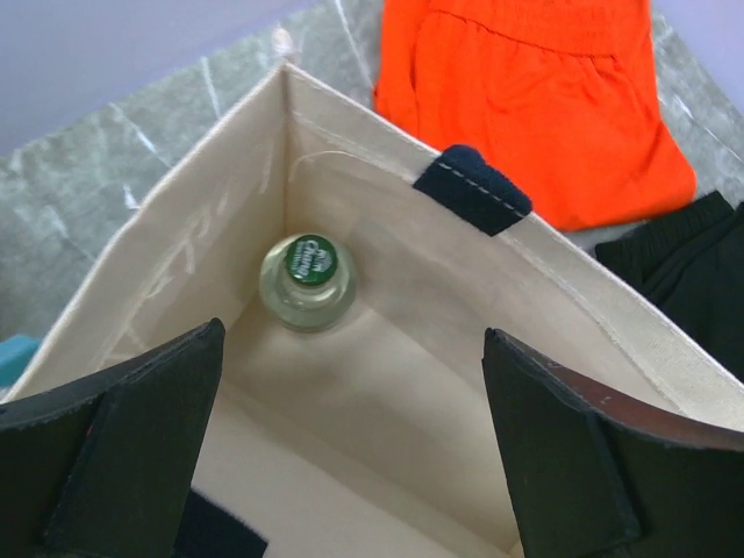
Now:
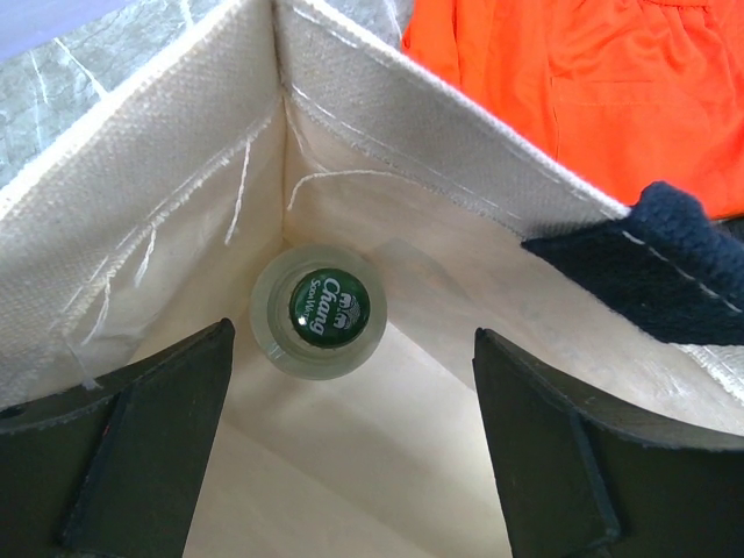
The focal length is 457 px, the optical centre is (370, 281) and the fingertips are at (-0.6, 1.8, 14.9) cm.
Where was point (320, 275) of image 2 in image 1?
[304, 238]
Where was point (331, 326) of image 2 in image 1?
[313, 270]
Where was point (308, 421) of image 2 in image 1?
[313, 388]
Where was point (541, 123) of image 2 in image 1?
[484, 149]
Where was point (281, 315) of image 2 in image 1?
[282, 275]
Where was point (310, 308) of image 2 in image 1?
[298, 259]
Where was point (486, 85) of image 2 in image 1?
[439, 122]
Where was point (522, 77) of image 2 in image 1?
[467, 116]
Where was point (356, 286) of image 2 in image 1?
[328, 245]
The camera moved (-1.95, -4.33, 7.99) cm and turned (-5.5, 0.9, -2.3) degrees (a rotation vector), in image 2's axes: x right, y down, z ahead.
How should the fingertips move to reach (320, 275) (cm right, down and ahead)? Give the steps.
Same point in image 1: (304, 238)
Lens distortion: small
Corrected for the turn = (304, 238) rotated by (5.5, -0.9, 2.3) degrees = (298, 190)
Shift in y = 190 - 275 = -85 px
Pixels from centre = 190 - 281 = -91 px
Depth = (focal length * move down - pixels from centre * move ahead) / shift = (457 * (-4.33) - (-91) * 7.99) / (-85) = (-1978.81 - (-727.09)) / (-85) = -1251.72 / (-85) = 14.7 cm
Right of the camera = (x - centre x) * depth / focal length = (320 - 370) * 14.7 / 457 = -1.6 cm
Down from the camera = (y - centre y) * depth / focal length = (275 - 281) * 14.7 / 457 = -0.2 cm
From the fingertips = (right, down, depth) - fingertips = (-1.6, -0.2, 14.7) - (-0.6, 1.8, 14.9) = (-1.0, -2.0, -0.2) cm
Between the fingers? maybe
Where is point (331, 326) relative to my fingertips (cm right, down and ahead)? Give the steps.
Same point in image 1: (313, 270)
Lens distortion: small
Corrected for the turn = (313, 270) rotated by (5.5, -0.9, 2.3) degrees = (307, 223)
Shift in y = 223 - 326 = -103 px
Pixels from centre = 223 - 281 = -58 px
Depth = (focal length * move down - pixels from centre * move ahead) / shift = (457 * (-4.33) - (-58) * 7.99) / (-103) = (-1978.81 - (-463.42)) / (-103) = -1515.39 / (-103) = 14.7 cm
Right of the camera = (x - centre x) * depth / focal length = (331 - 370) * 14.7 / 457 = -1.3 cm
Down from the camera = (y - centre y) * depth / focal length = (326 - 281) * 14.7 / 457 = 1.4 cm
From the fingertips = (right, down, depth) - fingertips = (-1.3, 1.4, 14.7) - (-0.6, 1.8, 14.9) = (-0.7, -0.4, -0.2) cm
Between the fingers? yes
